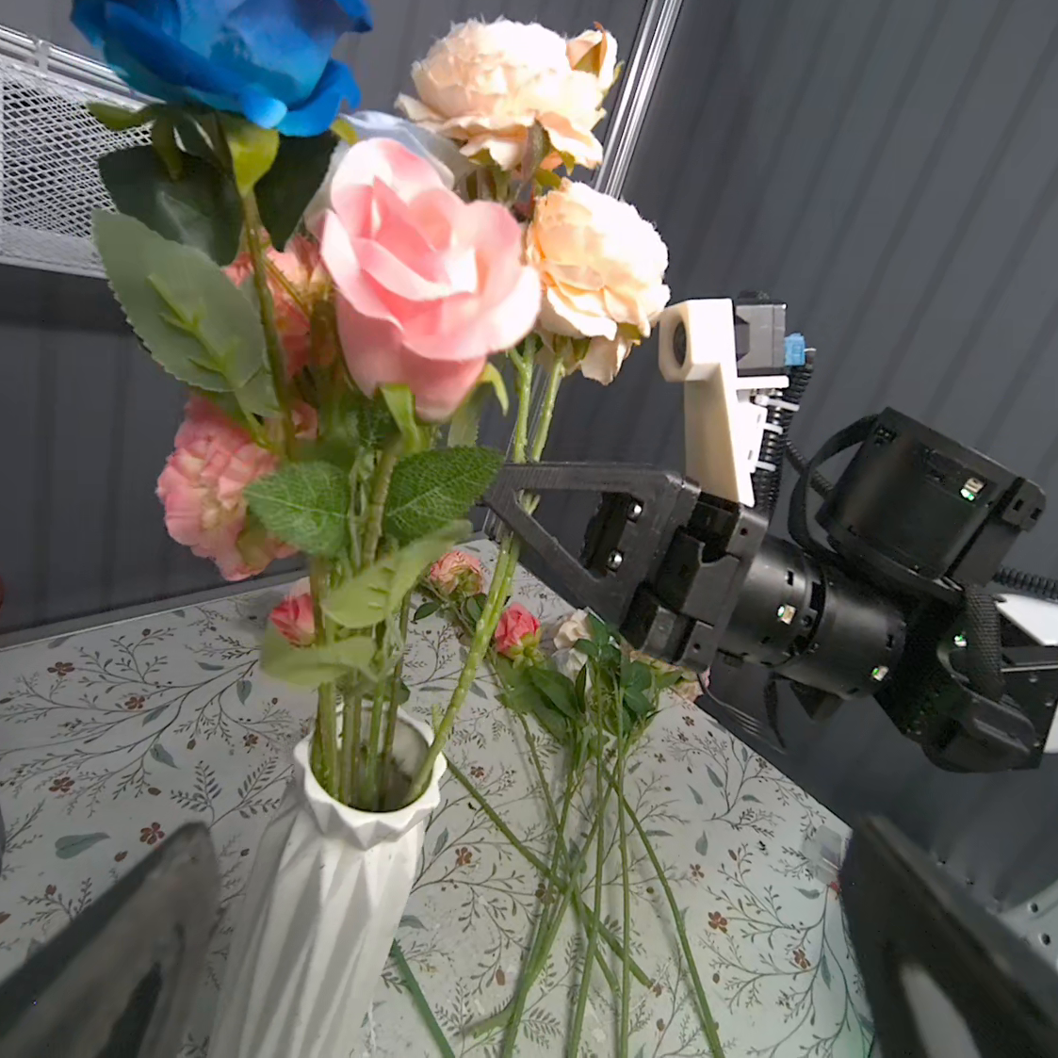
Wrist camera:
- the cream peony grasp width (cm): 5.7
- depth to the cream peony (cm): 23.0
